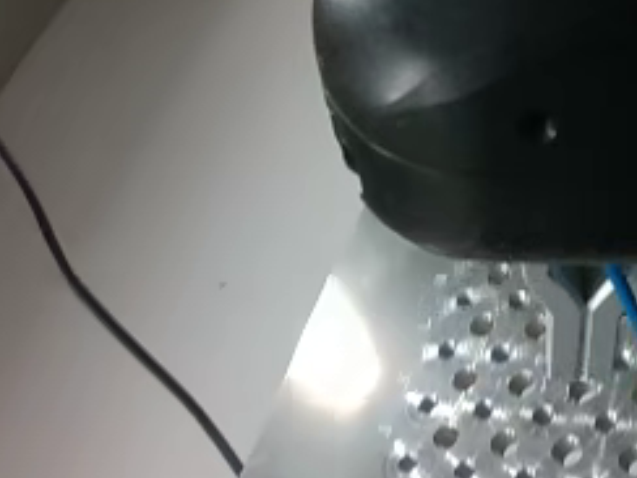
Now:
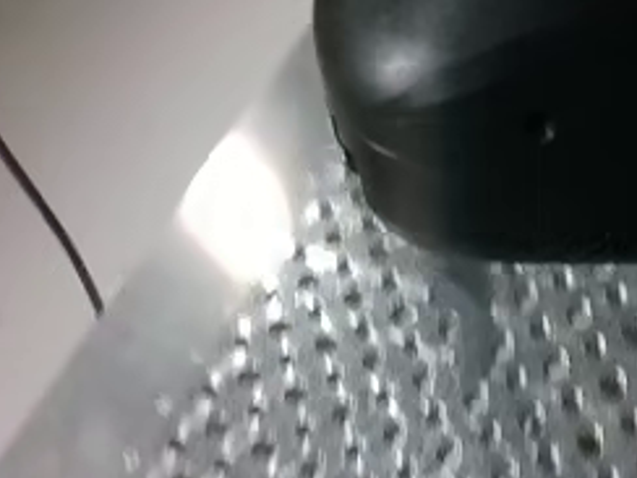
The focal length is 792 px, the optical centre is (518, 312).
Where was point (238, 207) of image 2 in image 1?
[365, 320]
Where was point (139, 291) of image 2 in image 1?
[279, 437]
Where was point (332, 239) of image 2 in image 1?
[478, 329]
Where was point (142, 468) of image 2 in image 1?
out of view
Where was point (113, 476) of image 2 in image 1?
out of view
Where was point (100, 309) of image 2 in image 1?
[240, 468]
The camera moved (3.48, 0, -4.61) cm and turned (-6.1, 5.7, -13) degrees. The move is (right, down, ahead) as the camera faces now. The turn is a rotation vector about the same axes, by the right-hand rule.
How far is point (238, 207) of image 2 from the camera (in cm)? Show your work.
Same point in image 1: (365, 320)
Lens distortion: small
Corrected for the turn = (365, 320) rotated by (6.1, -5.7, 13) degrees = (293, 190)
Shift in x = 293 - 238 = 55 px
Pixels from centre = 293 - 518 = -225 px
Depth = (focal length * move right - pixels from centre * move ahead) / shift = (792 * 3.48 - (-225) * (-4.61)) / 55 = (2756.16 - 1037.25) / 55 = 1718.91 / 55 = 31.3 cm
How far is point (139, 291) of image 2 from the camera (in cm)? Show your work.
Same point in image 1: (279, 437)
Lens distortion: small
Corrected for the turn = (279, 437) rotated by (6.1, -5.7, 13) degrees = (179, 288)
Shift in x = 179 - 139 = 40 px
Pixels from centre = 179 - 518 = -339 px
Depth = (focal length * move right - pixels from centre * move ahead) / shift = (792 * 3.48 - (-339) * (-4.61)) / 40 = (2756.16 - 1562.79) / 40 = 1193.37 / 40 = 29.8 cm
